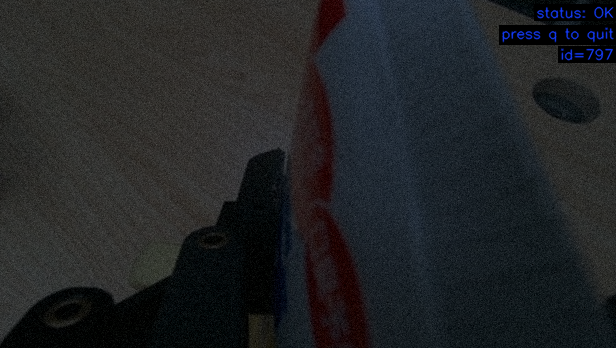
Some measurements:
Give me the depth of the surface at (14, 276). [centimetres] 21.4 cm
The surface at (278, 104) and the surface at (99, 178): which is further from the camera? the surface at (278, 104)
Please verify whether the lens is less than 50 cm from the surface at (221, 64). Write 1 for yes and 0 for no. 1
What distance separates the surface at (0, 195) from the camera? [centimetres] 24.3 cm
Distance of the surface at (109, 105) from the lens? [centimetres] 28.8 cm
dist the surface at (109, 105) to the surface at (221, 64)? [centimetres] 9.6 cm
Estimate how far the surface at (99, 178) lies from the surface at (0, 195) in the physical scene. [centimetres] 6.5 cm
